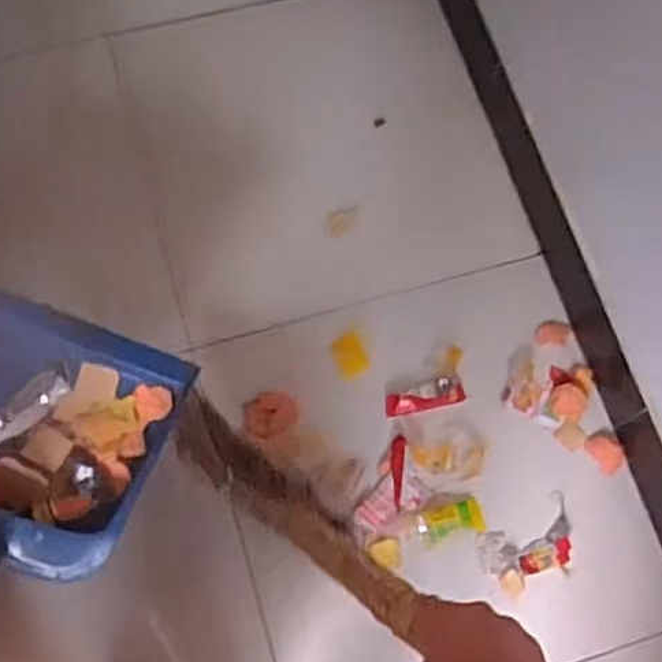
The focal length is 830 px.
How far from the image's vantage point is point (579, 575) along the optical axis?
1207mm

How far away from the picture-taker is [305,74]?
154.8 cm

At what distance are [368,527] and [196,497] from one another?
25.6cm

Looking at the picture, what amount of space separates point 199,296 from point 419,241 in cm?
36.9

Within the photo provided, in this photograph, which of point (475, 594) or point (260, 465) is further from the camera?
point (475, 594)

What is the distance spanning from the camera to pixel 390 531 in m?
1.22

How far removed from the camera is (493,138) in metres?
1.43

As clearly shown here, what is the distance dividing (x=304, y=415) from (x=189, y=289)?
276mm

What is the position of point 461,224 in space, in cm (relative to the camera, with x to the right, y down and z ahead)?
(21.6, -17.4, 136.6)

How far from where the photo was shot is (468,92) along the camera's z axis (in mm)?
1478

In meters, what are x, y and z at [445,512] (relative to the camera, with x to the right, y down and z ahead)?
(0.172, 0.272, 1.231)

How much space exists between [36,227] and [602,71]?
2.779 feet

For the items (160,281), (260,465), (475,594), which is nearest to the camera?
(260,465)

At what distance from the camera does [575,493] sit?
125.3 centimetres

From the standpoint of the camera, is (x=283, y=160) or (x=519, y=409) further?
(x=283, y=160)

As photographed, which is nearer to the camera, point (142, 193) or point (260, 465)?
point (260, 465)

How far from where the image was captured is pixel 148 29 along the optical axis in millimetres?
1576

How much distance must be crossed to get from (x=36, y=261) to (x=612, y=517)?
94.7 centimetres

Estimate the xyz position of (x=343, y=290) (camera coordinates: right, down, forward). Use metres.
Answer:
(0.022, -0.065, 1.341)

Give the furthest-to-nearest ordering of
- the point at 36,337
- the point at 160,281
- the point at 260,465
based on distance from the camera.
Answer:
1. the point at 160,281
2. the point at 260,465
3. the point at 36,337

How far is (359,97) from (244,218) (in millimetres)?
326

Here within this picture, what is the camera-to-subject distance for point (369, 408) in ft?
4.20

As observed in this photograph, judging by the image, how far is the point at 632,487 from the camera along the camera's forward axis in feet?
4.14
